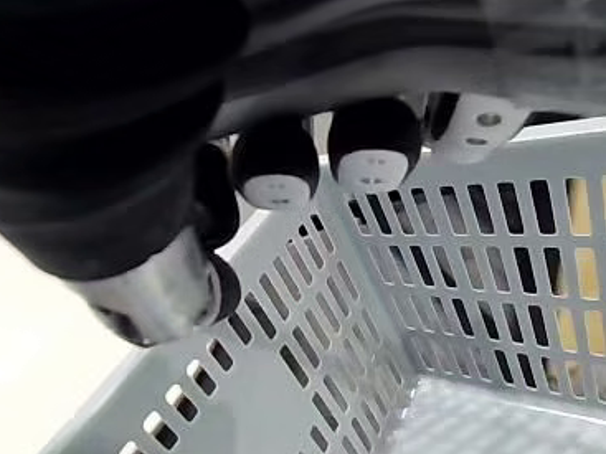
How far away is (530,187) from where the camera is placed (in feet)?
0.774

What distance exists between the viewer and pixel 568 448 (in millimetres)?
310

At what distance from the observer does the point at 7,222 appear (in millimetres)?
69

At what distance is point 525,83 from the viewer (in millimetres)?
80

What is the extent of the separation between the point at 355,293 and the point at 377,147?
237 mm

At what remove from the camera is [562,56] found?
0.239 feet

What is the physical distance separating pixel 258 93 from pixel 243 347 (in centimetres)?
18.7

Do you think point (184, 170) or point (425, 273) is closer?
point (184, 170)

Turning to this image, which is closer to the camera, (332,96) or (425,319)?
(332,96)

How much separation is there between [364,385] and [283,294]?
10.6 cm

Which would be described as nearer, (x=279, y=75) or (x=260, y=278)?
(x=279, y=75)

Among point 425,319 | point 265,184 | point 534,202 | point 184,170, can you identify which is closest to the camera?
point 184,170

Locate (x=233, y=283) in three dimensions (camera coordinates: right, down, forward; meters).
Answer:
(-0.018, 0.015, 0.134)

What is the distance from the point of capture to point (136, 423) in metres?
0.173

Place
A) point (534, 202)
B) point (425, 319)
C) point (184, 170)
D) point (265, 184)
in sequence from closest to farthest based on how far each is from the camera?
1. point (184, 170)
2. point (265, 184)
3. point (534, 202)
4. point (425, 319)

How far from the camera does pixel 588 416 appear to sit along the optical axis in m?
0.320

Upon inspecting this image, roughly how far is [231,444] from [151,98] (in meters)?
0.229

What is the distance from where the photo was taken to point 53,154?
60 millimetres

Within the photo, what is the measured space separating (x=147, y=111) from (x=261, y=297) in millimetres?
205

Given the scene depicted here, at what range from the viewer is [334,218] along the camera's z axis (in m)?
0.306

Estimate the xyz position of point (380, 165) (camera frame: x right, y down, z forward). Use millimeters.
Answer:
(16, -13, 106)

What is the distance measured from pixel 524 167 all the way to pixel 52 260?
20.1 centimetres

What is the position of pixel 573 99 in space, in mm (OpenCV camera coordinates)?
(41, -20, 79)
